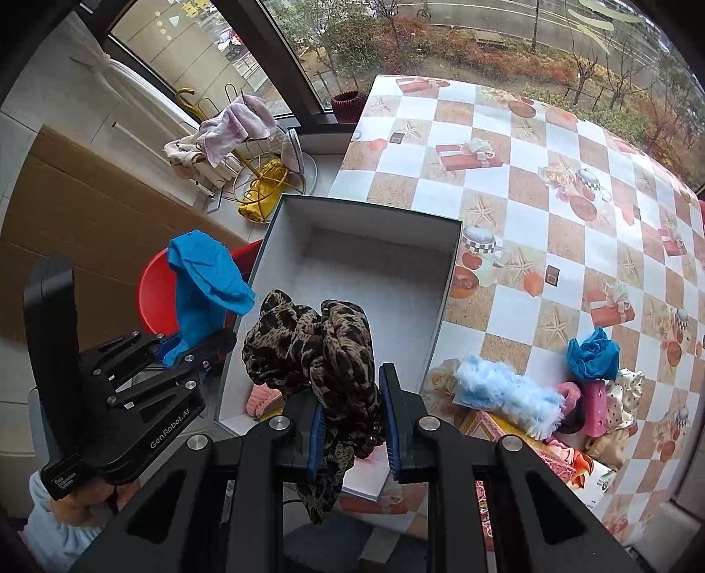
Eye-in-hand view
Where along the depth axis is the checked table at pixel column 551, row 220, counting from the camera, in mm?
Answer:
~297 millimetres
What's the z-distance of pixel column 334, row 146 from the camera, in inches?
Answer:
~40.3 inches
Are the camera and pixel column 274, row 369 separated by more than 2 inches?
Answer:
Yes
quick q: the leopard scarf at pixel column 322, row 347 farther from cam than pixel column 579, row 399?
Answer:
No
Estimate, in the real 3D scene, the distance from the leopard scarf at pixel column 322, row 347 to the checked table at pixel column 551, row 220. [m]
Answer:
~0.374 metres
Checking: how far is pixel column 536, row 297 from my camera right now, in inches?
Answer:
~11.4 inches
